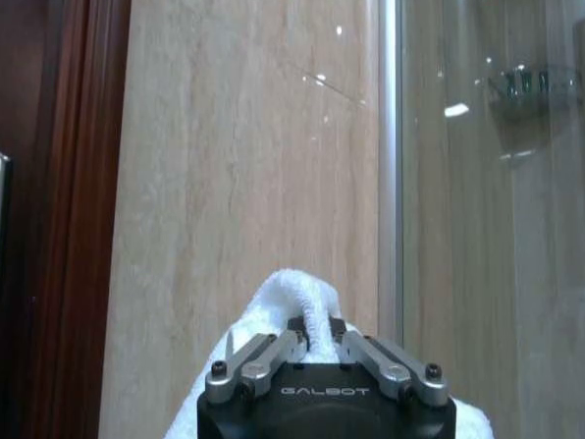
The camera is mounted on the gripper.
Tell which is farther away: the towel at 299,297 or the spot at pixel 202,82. The spot at pixel 202,82.
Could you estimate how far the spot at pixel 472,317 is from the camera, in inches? About 20.5 inches.
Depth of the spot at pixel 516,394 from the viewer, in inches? About 18.2 inches.
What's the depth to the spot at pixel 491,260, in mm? About 507 millimetres.
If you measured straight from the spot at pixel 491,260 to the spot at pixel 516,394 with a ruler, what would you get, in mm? About 152 millimetres.
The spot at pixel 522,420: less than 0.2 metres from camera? Nope.
